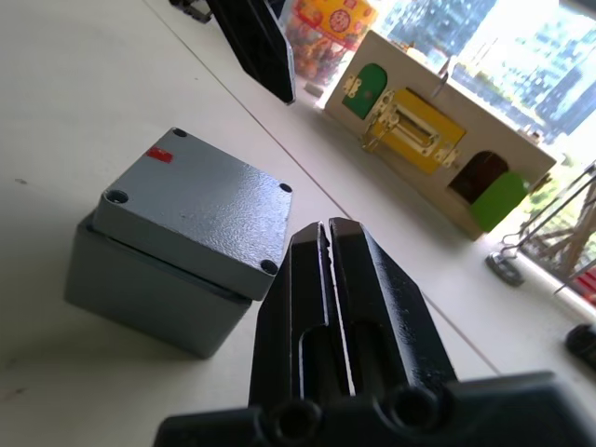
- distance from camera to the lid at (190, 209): 126 millimeters
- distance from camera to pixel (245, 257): 119 millimeters
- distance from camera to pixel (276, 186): 165 millimeters
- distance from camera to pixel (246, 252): 122 millimeters
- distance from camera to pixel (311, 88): 461 millimeters
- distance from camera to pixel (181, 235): 115 millimeters
